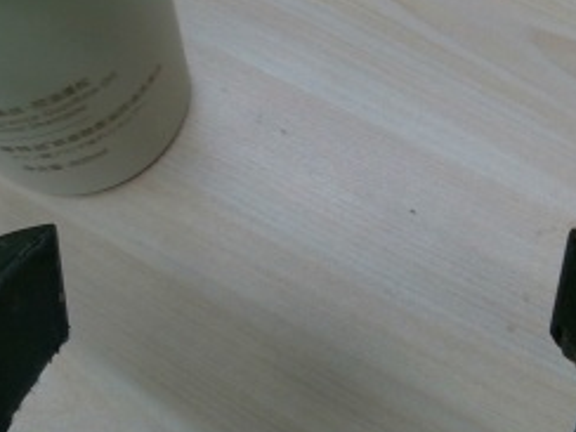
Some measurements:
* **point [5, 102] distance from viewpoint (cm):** 11.6
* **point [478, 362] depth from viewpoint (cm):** 16.1
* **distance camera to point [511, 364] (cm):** 16.1
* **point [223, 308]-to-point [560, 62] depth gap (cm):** 3.6
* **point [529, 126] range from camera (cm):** 18.7
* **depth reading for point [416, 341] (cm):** 16.1
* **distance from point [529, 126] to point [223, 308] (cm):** 12.6
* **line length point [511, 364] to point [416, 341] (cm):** 3.0
